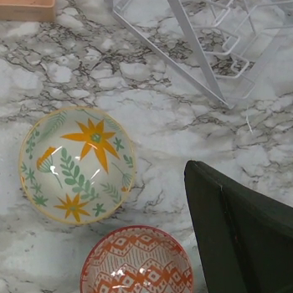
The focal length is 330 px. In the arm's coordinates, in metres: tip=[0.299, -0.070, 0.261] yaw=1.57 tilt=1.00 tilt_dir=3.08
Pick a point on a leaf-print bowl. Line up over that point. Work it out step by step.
Leaf-print bowl: pixel (78, 165)
Spot straight below the gripper: (77, 168)
Error right in the image ≈ 0.001 m
Error up in the image ≈ 0.004 m
Image right, in the arm's axes = (cos(yaw), sin(yaw)) = (cos(1.57), sin(1.57)) = (0.001, 1.000)
Image up, in the arm's axes = (-sin(yaw), cos(yaw)) = (-1.000, 0.001)
Move = error right · image right + error up · image up = 0.001 · (0.001, 1.000) + 0.004 · (-1.000, 0.001) = (-0.004, 0.001) m
New position = tip + move = (0.299, -0.070) + (-0.004, 0.001) = (0.295, -0.069) m
Distance to move = √((-0.004)² + 0.001²) = 0.004 m
Lined up before moving (within 0.02 m)? 0.004 < 0.02, so yes
